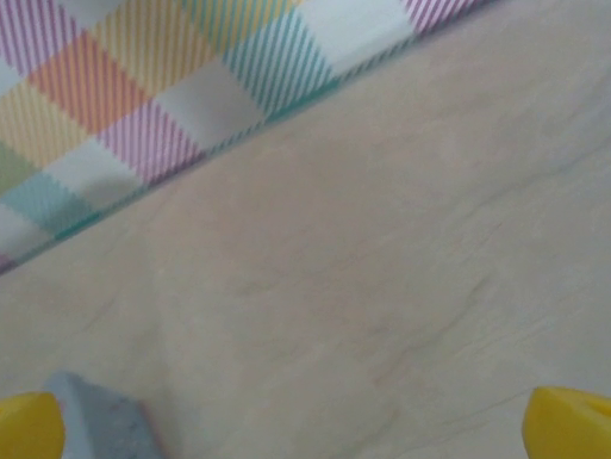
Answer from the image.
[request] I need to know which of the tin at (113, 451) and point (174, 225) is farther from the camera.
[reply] point (174, 225)
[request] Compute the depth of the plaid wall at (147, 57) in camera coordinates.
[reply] 0.453 m
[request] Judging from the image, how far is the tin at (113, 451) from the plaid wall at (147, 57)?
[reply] 0.353 m
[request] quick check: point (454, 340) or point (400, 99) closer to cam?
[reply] point (454, 340)
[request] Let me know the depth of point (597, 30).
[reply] 0.350 m
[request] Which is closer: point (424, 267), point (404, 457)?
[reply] point (404, 457)
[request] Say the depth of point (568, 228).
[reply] 0.282 m
